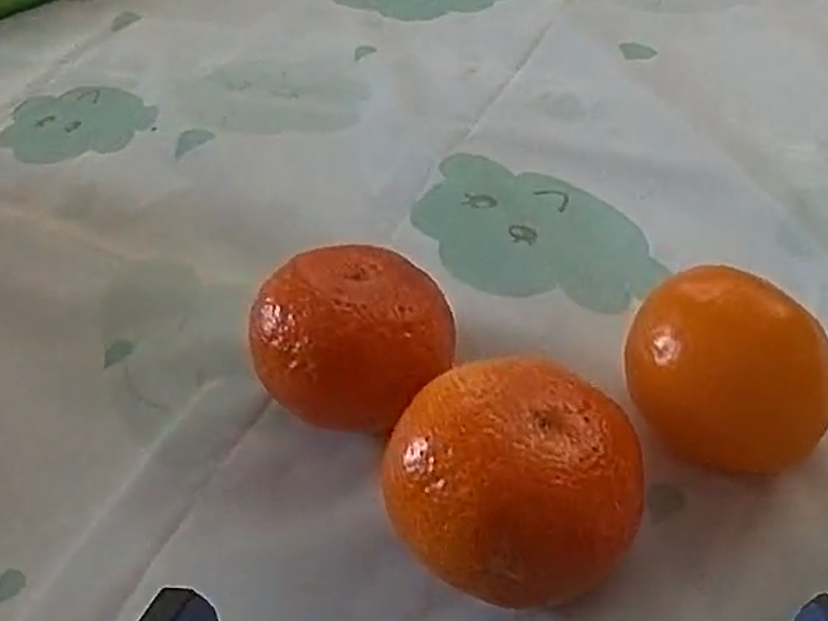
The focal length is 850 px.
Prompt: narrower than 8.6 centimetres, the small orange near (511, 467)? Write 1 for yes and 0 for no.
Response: 1

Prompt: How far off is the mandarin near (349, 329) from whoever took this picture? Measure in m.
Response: The depth is 0.146 metres.

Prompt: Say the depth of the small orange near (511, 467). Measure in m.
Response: Its depth is about 0.121 metres.

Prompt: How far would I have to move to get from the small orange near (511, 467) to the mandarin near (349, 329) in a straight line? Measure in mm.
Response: About 43 millimetres apart.

